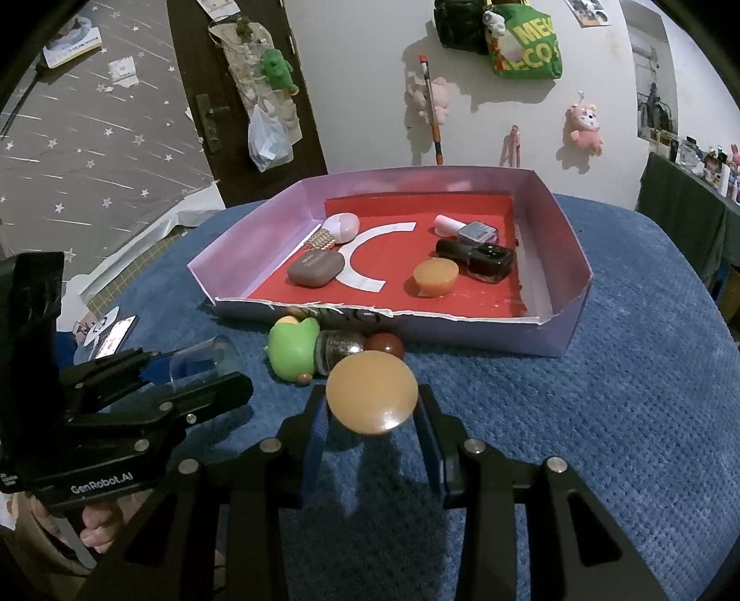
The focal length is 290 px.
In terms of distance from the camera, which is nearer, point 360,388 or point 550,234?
point 360,388

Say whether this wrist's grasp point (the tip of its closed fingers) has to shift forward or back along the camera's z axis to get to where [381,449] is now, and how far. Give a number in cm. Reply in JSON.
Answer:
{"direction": "forward", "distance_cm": 2.0}

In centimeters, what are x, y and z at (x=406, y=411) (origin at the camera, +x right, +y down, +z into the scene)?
(1.4, 3.6, 10.8)

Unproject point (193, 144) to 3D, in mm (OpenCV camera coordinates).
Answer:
(-590, -589, 670)

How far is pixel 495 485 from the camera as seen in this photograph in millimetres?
60

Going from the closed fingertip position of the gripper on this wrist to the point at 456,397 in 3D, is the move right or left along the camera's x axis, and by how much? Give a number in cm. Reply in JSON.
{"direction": "right", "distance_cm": 5.1}

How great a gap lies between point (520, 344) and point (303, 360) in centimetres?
14.1

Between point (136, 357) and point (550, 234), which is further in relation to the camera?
point (550, 234)

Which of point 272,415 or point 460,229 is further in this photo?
point 460,229

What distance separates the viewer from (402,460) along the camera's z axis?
0.142 m

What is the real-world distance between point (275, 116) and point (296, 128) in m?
0.234

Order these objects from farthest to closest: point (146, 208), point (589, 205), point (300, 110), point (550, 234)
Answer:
point (300, 110) > point (146, 208) > point (589, 205) > point (550, 234)

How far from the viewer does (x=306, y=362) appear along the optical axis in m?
0.182

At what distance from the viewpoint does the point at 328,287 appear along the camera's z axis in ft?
0.882

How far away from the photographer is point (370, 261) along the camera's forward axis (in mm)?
291

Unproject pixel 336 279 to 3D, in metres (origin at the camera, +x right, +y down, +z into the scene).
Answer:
(-0.033, -0.041, 0.277)

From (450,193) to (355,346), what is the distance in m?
0.243

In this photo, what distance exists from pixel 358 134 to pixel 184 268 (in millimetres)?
1320

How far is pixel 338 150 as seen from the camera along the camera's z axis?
1.415 metres

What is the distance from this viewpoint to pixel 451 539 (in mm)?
104

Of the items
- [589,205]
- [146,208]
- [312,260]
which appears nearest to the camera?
[312,260]

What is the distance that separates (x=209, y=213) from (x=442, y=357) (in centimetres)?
93.4

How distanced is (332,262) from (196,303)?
0.189m

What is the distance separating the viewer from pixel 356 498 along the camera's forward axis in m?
0.130

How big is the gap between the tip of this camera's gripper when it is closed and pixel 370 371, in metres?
0.017

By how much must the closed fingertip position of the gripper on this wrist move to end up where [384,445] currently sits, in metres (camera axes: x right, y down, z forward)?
(0.007, 0.034, 0.021)

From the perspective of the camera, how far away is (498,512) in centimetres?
5.1
